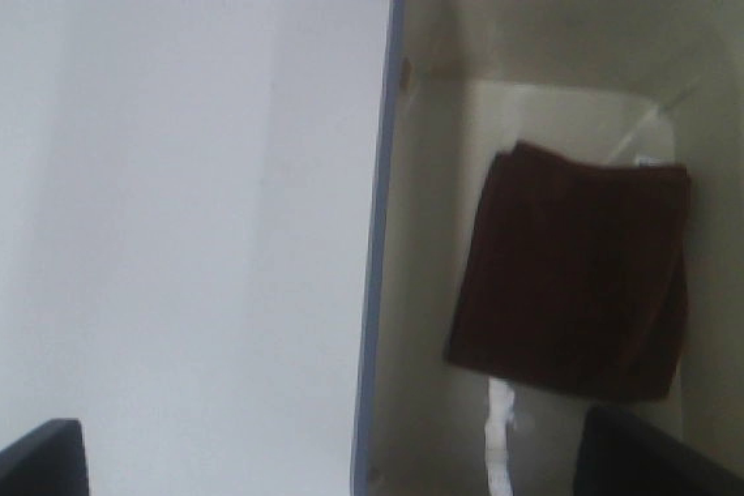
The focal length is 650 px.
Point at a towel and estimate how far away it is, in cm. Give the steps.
Pixel: (571, 306)
Opposite edges: (556, 389), (596, 166)
Size in the image = √((596 - 556)² + (389 - 166)²) = 227 px
Real size ≈ 16.6 cm
Distance = focal length × real size / size in the image = 650 × 16.6 / 227 = 47.5 cm
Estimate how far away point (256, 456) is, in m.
0.441
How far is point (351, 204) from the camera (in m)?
0.475
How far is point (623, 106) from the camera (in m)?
0.492
